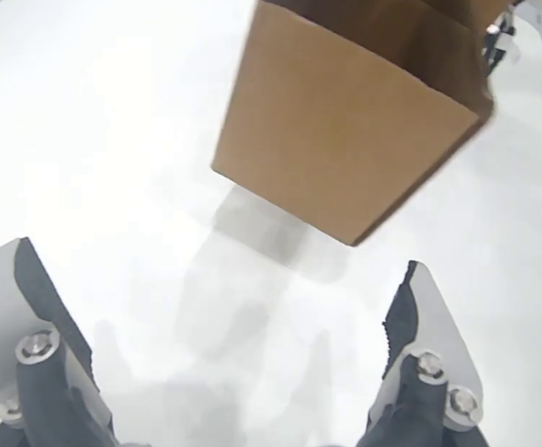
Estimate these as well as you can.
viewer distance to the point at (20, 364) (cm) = 7
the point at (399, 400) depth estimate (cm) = 8
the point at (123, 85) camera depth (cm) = 27
